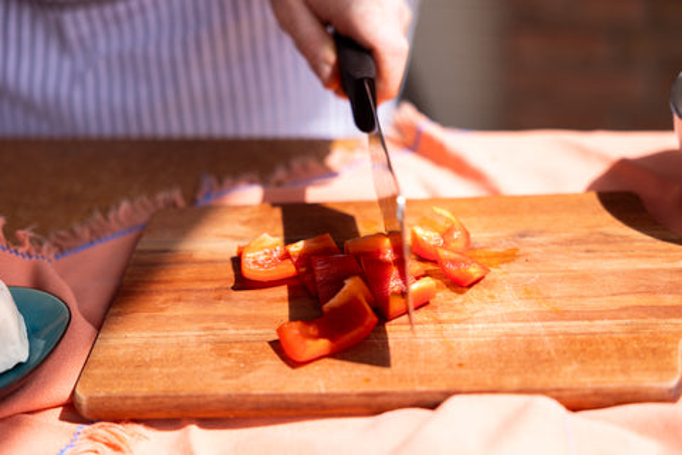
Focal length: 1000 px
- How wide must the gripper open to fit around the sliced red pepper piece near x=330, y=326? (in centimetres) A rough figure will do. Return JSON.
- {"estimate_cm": 3}
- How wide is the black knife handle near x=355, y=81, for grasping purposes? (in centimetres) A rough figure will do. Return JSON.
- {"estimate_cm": 3}
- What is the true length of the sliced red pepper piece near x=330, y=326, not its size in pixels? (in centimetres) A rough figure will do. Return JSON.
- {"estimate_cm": 6}
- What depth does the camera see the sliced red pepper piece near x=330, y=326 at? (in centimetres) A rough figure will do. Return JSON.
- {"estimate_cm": 68}
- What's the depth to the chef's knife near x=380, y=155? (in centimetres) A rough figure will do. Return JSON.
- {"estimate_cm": 73}
